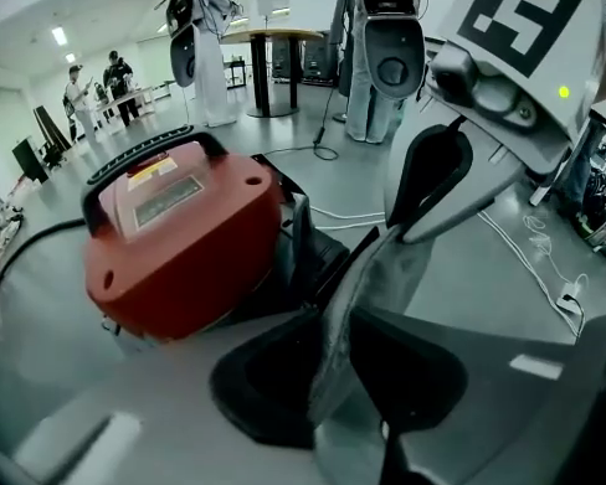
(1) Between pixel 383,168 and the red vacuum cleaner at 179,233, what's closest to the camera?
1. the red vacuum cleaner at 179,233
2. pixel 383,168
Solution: 1.
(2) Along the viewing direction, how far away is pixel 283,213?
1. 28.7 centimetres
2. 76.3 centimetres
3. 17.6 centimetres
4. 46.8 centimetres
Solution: 3.
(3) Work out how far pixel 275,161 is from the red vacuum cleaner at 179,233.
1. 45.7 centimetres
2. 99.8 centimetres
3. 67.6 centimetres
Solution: 2.
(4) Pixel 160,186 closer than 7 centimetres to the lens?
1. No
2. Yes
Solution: 1.
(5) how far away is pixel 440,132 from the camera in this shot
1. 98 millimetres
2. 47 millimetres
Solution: 1.
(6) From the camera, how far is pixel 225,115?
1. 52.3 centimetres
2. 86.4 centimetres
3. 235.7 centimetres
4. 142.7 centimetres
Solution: 4.
